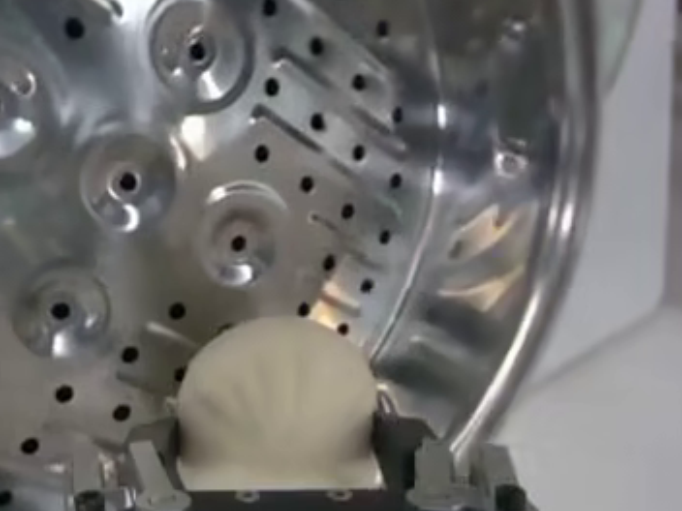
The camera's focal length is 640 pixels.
Prompt: Distance between point <529, 291> and point <248, 43> please
(in cm)
Response: 14.4

Prompt: how far away is point <229, 99> from the camera in this shot
(in cm)
Response: 23.6

Prompt: What's the range from the camera to point <653, 101> in cm?
Response: 63.3

Prompt: What's the distance from my viewpoint to point <86, 434> in cm?
Response: 24.2

